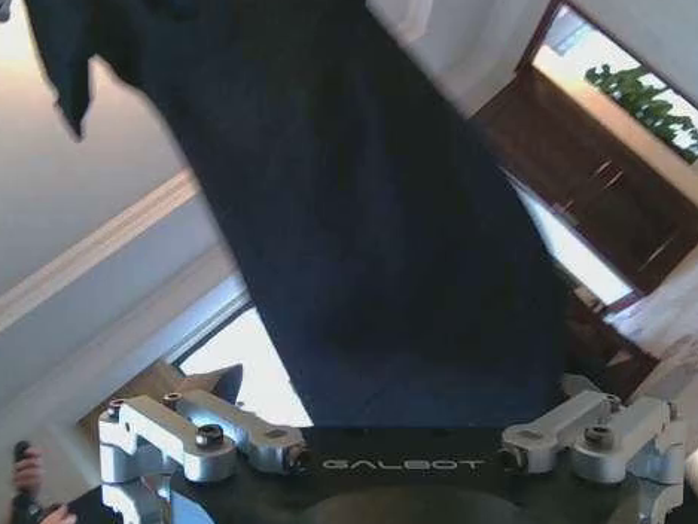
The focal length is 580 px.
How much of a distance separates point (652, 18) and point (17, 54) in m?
3.571

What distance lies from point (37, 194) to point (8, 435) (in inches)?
78.79

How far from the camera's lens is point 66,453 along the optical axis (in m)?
4.172

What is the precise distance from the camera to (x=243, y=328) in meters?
5.260

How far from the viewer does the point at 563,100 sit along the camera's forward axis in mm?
4568

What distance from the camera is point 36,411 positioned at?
3.989m

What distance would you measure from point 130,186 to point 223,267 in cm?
115.8

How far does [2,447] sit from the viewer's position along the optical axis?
12.831 ft

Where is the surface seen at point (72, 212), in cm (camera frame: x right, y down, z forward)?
(-147.2, -26.6, 308.5)

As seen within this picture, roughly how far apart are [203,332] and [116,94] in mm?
2967

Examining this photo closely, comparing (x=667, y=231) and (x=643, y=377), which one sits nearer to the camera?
(x=643, y=377)

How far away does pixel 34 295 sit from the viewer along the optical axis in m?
3.261

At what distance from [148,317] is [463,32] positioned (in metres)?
3.195

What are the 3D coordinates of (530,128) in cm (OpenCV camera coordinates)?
(145.5, -107.2, 461.9)

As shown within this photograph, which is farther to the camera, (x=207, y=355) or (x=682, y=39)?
(x=207, y=355)

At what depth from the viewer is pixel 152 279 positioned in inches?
160.02

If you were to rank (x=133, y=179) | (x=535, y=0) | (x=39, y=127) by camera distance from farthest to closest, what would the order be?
(x=535, y=0) → (x=133, y=179) → (x=39, y=127)

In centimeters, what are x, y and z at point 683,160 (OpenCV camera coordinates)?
(277.9, -84.8, 475.1)

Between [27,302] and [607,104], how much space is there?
442.2 cm

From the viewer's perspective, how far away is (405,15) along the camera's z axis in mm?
3782

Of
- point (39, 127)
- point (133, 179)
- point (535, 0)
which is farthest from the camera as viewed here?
point (535, 0)

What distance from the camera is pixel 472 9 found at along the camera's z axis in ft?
13.777
